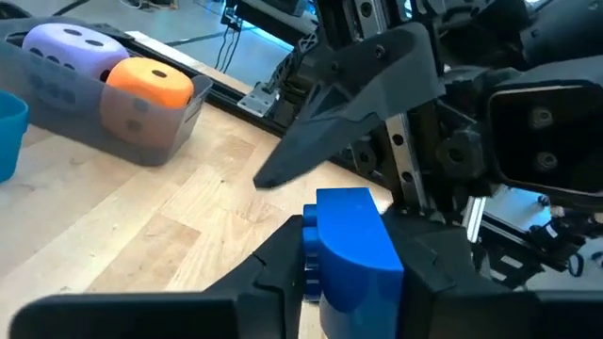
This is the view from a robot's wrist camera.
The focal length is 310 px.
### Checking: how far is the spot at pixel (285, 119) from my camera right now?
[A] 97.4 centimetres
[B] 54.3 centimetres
B

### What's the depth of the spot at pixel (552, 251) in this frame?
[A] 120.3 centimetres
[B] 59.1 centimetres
B

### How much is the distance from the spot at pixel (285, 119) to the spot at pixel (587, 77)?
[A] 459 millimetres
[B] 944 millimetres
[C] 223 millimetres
A

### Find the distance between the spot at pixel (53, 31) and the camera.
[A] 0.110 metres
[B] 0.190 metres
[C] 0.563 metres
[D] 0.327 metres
D

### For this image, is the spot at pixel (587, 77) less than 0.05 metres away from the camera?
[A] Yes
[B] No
B

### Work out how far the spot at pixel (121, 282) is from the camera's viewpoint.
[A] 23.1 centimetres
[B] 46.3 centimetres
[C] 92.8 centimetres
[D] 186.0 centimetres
A

